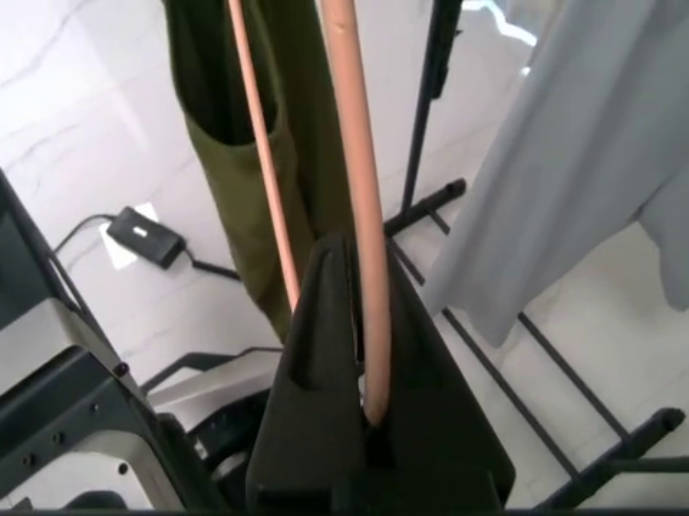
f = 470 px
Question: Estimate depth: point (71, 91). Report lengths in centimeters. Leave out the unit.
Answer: 146.8

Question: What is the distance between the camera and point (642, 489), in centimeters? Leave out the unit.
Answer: 98.6

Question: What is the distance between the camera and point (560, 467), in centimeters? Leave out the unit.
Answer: 100.6

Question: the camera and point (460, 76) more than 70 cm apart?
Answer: yes

